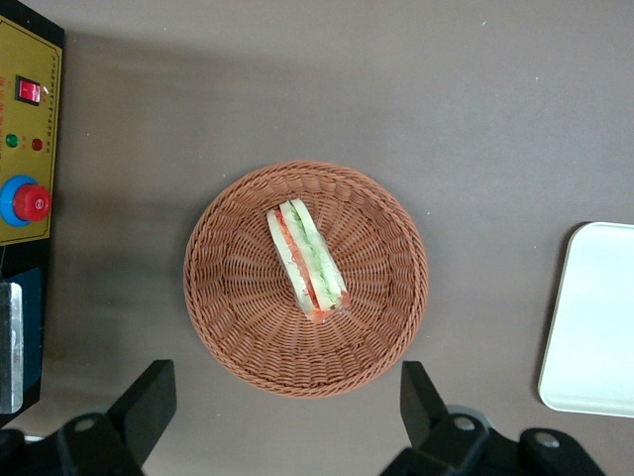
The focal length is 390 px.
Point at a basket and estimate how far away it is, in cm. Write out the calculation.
Location: (229, 297)
Edge pixels: (183, 279), (428, 279)
Span in the image = 428 − 183 = 245 px
True span ≈ 29.2 cm
Depth = focal length × true span / span in the image = 390 × 29.2 / 245 = 46.5 cm
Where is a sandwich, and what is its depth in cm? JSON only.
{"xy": [304, 259], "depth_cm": 42.6}
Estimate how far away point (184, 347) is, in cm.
53.5
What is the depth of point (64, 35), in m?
0.47
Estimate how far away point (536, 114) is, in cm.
47.2
